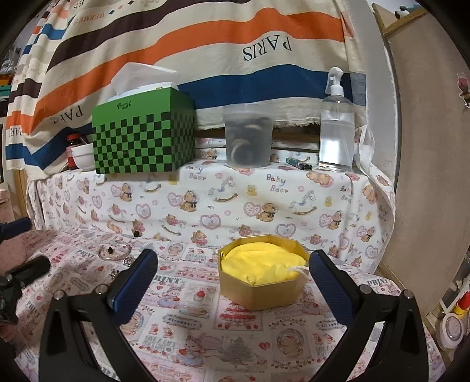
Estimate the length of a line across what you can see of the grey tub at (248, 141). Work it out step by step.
Real span ≈ 7.8 cm
Edge pixels: (225, 139), (271, 139)
Apparent span = 271 − 225 = 46 px
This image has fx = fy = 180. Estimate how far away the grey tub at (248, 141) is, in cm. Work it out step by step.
Depth = focal length × real span / apparent span = 180 × 7.8 / 46 = 30.5 cm
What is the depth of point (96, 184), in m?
0.301
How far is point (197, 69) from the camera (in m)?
0.291
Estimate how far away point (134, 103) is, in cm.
22.3
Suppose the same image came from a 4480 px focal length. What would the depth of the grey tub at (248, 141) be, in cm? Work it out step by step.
Depth = focal length × real span / apparent span = 4480 × 7.8 / 46 = 759.7 cm
